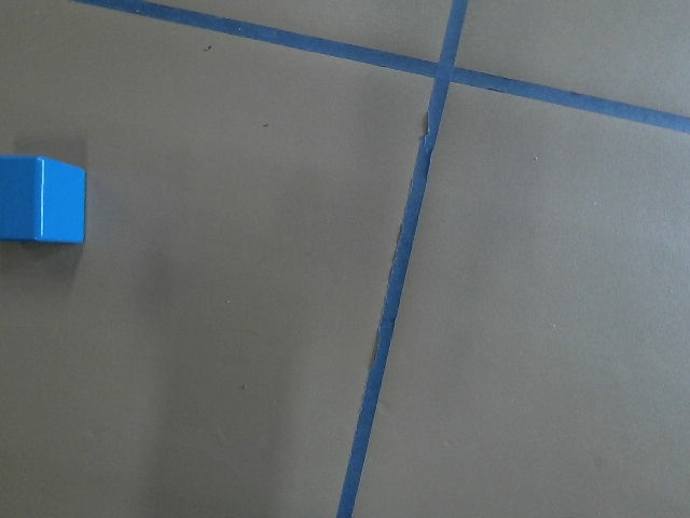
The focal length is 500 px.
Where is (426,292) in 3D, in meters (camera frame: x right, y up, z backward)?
(0.054, -0.024, -0.336)

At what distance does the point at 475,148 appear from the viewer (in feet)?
1.098

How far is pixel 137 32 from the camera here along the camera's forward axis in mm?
338

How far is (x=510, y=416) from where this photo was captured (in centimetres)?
33.6

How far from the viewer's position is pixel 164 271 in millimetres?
339

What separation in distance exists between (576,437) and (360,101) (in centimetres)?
26.9

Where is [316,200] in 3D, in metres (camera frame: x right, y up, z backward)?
(-0.020, 0.039, -0.337)

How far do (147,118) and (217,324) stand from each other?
0.148 m

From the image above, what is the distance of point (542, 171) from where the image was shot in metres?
0.334

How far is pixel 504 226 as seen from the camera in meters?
0.335

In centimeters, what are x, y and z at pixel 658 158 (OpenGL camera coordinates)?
(20.9, 6.6, -33.3)

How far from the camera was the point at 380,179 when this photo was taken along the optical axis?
336 millimetres

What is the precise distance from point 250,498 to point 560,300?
0.248 m

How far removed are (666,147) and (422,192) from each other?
166 millimetres

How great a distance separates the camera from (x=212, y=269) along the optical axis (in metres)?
0.338

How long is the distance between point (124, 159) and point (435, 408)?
27.0 cm

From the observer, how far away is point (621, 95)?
0.333m

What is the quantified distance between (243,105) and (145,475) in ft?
0.855
